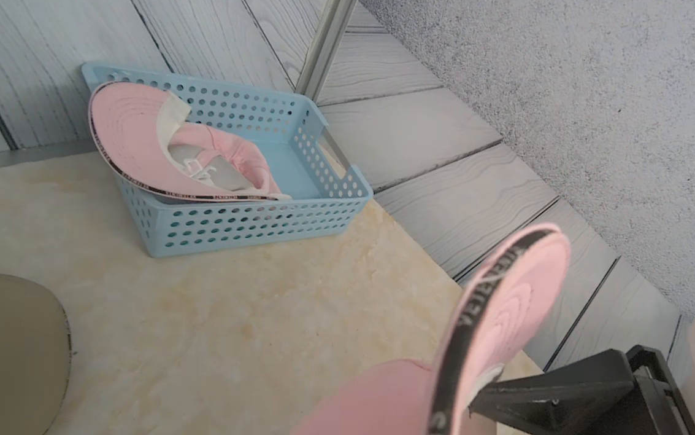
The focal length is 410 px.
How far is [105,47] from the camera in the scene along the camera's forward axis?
1.724ft

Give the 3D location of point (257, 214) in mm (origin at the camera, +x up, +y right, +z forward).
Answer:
(0, -97, 500)

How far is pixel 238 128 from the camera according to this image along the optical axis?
625 mm

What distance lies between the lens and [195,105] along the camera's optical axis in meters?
0.571

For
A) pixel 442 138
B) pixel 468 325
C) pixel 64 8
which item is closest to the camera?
pixel 468 325

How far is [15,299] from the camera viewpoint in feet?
1.270

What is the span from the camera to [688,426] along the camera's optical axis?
6.20 inches

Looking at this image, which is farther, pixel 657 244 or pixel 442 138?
pixel 442 138

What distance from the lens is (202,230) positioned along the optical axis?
477mm

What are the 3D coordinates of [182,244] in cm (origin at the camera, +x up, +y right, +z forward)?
(-3.2, -17.3, 47.8)

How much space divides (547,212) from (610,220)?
3.73 inches

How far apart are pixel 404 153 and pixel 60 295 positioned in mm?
524

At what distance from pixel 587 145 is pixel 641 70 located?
0.362 ft

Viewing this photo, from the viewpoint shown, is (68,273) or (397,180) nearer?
(68,273)

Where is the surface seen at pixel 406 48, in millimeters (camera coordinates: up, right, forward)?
(255, 105, 708)

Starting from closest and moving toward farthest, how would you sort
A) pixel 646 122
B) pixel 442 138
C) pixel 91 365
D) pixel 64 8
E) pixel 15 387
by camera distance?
1. pixel 15 387
2. pixel 91 365
3. pixel 64 8
4. pixel 646 122
5. pixel 442 138

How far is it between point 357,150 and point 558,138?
35.4 centimetres

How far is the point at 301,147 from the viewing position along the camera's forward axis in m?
0.679

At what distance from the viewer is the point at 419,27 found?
68.9 centimetres

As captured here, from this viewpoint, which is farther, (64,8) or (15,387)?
(64,8)

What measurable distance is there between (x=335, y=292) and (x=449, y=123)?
0.338 meters

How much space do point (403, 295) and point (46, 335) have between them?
16.22 inches

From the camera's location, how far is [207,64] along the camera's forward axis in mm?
633
